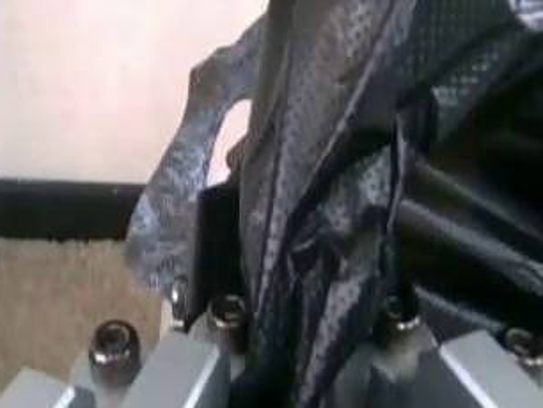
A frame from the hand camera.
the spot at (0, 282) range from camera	47.1 centimetres
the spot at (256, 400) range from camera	9.4 centimetres
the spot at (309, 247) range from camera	9.4 centimetres
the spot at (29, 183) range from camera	47.5 centimetres
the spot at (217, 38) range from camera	44.9 centimetres
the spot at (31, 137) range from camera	45.1 centimetres
